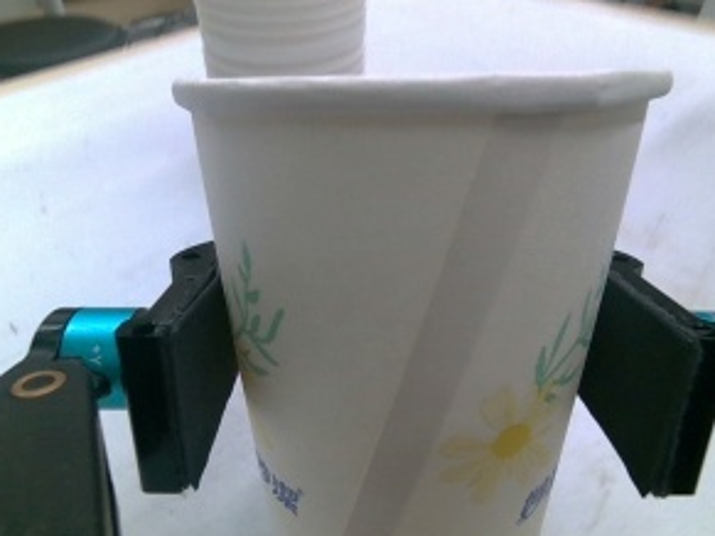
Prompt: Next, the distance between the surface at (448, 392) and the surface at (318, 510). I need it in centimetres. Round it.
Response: Straight line: 3 cm.

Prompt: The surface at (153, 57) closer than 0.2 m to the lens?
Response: No.

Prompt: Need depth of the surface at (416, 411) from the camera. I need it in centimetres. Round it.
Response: 7 cm.

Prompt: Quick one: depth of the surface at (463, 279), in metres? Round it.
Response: Somewhere near 0.06 m.

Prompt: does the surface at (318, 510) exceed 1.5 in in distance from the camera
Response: Yes.

